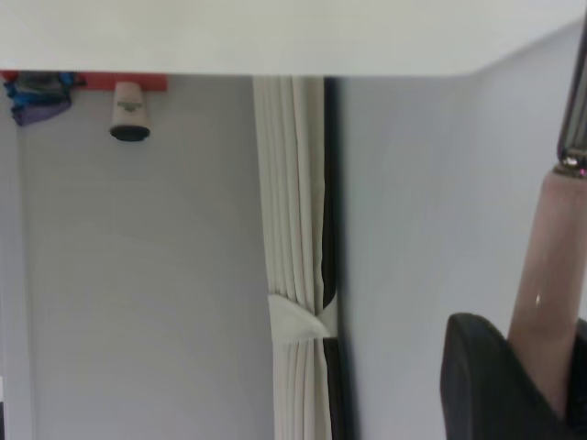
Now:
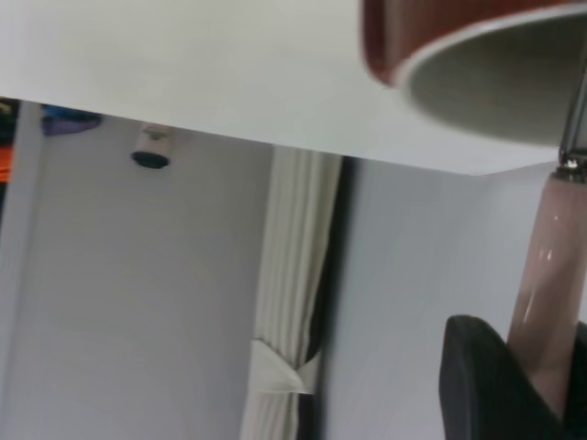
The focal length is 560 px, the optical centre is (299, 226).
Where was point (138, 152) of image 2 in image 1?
[116, 127]
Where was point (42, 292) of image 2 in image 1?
[48, 285]
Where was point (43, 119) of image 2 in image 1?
[13, 109]
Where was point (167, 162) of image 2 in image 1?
[148, 132]
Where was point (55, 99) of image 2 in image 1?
[21, 63]
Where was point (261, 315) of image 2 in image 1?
[272, 269]
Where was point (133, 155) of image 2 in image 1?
[111, 131]
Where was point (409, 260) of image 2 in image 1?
[413, 181]
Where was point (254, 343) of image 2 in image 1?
[270, 297]
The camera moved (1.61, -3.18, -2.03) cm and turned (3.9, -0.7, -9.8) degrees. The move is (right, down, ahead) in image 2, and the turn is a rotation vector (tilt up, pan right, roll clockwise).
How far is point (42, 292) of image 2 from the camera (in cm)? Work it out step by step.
Match in image 1: (48, 285)
Lens distortion: small
With the camera's turn undone = (48, 285) rotated by (-3.9, 0.7, 9.8) degrees = (45, 280)
Parallax in y = 280 - 292 = -12 px
Pixels from centre = 280 - 226 = 54 px
Depth = (focal length × move down - pixels from centre × move ahead) / parallax = (560 × (-3.18) - 54 × (-2.03)) / (-12) = (-1780.8 - (-109.62)) / (-12) = -1671.18 / (-12) = 139.3 cm
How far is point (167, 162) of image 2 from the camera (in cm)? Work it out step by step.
Match in image 1: (148, 132)
Lens distortion: small
With the camera's turn undone = (148, 132) rotated by (-3.9, 0.7, 9.8) degrees = (172, 148)
Parallax in y = 148 - 162 = -14 px
Pixels from centre = 148 - 226 = -78 px
Depth = (focal length × move down - pixels from centre × move ahead) / parallax = (560 × (-3.18) - (-78) × (-2.03)) / (-14) = (-1780.8 - 158.34) / (-14) = -1939.14 / (-14) = 138.5 cm
